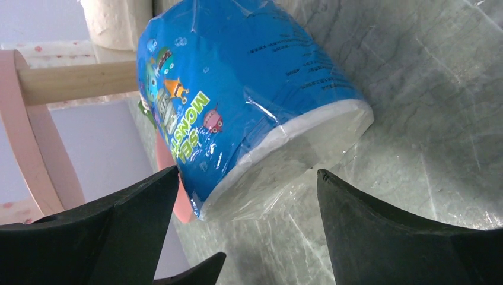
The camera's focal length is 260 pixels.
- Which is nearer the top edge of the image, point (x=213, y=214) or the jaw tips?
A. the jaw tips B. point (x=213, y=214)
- A
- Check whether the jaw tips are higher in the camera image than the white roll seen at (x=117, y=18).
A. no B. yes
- A
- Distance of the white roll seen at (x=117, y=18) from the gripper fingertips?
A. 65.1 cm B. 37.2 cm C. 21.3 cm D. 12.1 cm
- B
